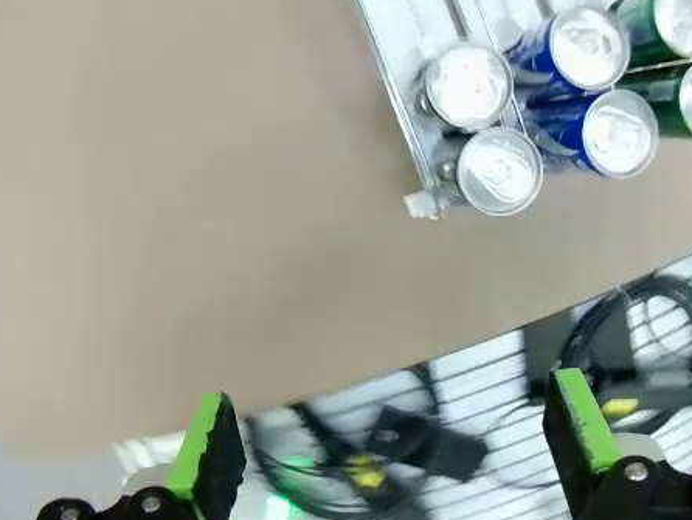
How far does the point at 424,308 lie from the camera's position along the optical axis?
0.469 meters

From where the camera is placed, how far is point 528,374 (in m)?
0.637

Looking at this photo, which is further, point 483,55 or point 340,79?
point 340,79

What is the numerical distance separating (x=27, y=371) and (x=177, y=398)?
0.160 metres

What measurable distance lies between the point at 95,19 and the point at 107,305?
24.9 centimetres

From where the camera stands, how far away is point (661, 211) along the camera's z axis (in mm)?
453

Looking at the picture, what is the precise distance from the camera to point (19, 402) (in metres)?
0.493

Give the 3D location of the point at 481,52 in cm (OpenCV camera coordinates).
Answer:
(8.0, -12.1, 30.7)

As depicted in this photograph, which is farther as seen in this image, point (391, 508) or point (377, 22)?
point (391, 508)

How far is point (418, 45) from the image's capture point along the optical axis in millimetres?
416

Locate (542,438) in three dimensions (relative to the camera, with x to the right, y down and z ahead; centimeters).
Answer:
(24.6, 22.8, 65.9)

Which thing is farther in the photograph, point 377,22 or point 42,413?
point 42,413

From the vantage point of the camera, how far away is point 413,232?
1.495 ft

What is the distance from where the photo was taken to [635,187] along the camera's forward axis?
448 mm

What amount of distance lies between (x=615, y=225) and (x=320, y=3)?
1.030 feet

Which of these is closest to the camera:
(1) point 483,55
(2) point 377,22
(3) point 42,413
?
(1) point 483,55

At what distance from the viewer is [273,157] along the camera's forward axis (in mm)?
442

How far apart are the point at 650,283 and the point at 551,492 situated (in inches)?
12.02

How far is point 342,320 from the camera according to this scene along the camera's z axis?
472mm

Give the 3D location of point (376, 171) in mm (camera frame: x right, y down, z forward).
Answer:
(24, -70, 445)

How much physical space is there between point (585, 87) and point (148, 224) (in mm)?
351

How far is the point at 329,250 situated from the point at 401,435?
29.1 cm

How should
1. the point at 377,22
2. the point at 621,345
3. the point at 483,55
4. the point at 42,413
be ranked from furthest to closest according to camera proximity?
the point at 621,345 > the point at 42,413 > the point at 377,22 > the point at 483,55
